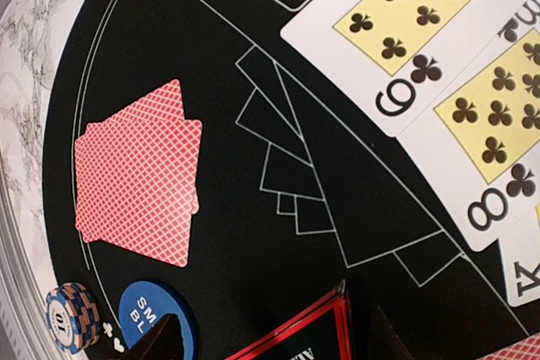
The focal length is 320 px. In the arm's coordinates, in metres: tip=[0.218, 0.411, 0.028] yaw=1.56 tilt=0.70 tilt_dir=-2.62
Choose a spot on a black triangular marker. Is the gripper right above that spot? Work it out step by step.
Black triangular marker: pixel (305, 355)
Spot straight below the gripper: (290, 319)
Error right in the picture ≈ 0.006 m
Error up in the picture ≈ -0.014 m
Picture right, in the arm's axes = (cos(yaw), sin(yaw)) = (cos(1.56), sin(1.56)) = (0.011, 1.000)
Picture up, in the arm's axes = (-sin(yaw), cos(yaw)) = (-1.000, 0.011)
Move = error right * picture right + error up * picture up = 0.006 * (0.011, 1.000) + (-0.014) * (-1.000, 0.011) = (0.014, 0.006) m
New position = tip + move = (0.218, 0.411) + (0.014, 0.006) = (0.232, 0.417) m
Length of the move = sqrt(0.014^2 + 0.006^2) = 0.015 m
Lined up (within 0.02 m)? 0.015 < 0.02, so yes
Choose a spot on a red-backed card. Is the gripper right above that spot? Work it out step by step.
Red-backed card: pixel (135, 166)
Spot straight below the gripper: (290, 319)
Error right in the picture ≈ -0.079 m
Error up in the picture ≈ 0.060 m
Picture right, in the arm's axes = (cos(yaw), sin(yaw)) = (cos(1.56), sin(1.56)) = (0.011, 1.000)
Picture up, in the arm's axes = (-sin(yaw), cos(yaw)) = (-1.000, 0.011)
Move = error right * picture right + error up * picture up = -0.079 * (0.011, 1.000) + 0.060 * (-1.000, 0.011) = (-0.061, -0.078) m
New position = tip + move = (0.218, 0.411) + (-0.061, -0.078) = (0.157, 0.333) m
Length of the move = sqrt((-0.061)^2 + (-0.078)^2) = 0.099 m
Lined up (within 0.02 m)? 0.099 >= 0.02, so no
